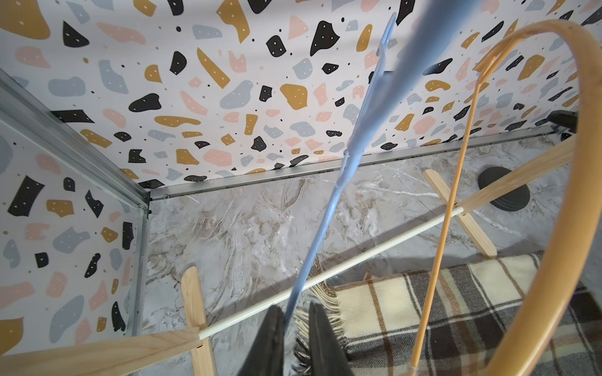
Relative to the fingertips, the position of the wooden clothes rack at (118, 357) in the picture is lower.
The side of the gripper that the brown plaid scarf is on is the right.
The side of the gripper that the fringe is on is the right.
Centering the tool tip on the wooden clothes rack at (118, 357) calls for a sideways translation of 154 millimeters left.
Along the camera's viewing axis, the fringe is 397 millimeters out.
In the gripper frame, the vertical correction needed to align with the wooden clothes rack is 108 millimeters down.
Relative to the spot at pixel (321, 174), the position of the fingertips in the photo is lower.
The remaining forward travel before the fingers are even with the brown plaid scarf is 179 millimeters.
